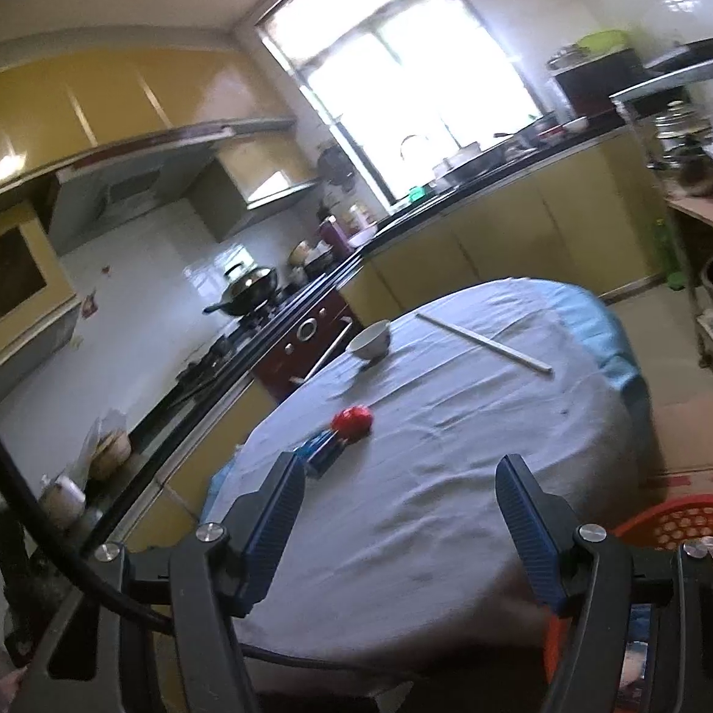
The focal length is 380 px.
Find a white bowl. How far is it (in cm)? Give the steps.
Pixel: (372, 343)
Endpoints: (354, 355), (390, 331)
Size in pixels = √((390 - 354)² + (355 - 331)²) = 43 px
True size ≈ 9.5 cm
Distance from the camera = focal length · true size / size in pixels = 380 · 9.5 / 43 = 84.0 cm
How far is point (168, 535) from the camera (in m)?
0.659
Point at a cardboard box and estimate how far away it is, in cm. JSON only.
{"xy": [693, 439], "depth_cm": 40.5}
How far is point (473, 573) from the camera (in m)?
0.286
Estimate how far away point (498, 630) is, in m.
0.251
